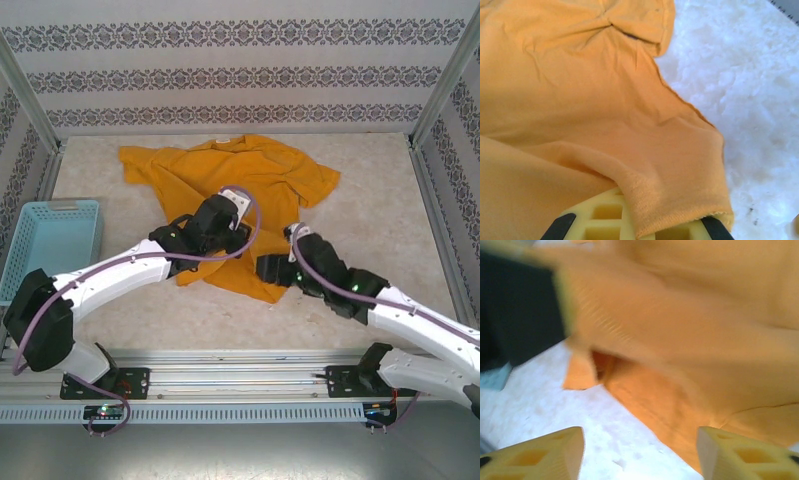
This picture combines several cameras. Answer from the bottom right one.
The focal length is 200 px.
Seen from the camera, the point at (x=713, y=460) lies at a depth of 8 cm.
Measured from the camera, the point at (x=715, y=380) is 23 cm away.
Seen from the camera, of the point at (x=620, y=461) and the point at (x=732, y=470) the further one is the point at (x=620, y=461).
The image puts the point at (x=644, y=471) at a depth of 24 cm.
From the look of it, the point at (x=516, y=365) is 10 cm from the camera.
